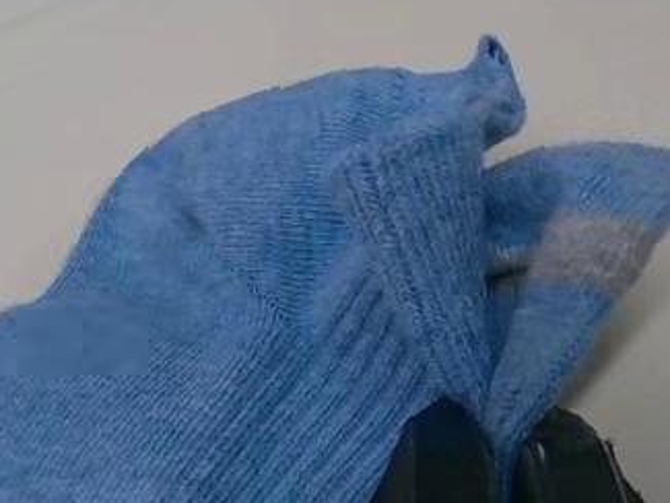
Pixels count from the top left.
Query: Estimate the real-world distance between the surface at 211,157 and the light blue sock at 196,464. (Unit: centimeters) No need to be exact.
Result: about 5 cm
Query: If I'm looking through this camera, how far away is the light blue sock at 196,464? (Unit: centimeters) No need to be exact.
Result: about 10 cm
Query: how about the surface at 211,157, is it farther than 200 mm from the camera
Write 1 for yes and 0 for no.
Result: 0
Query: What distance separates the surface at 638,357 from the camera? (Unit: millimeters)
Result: about 115 mm
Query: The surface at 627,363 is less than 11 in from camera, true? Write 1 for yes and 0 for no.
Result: 1
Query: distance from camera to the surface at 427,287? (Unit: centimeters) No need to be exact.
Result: about 9 cm
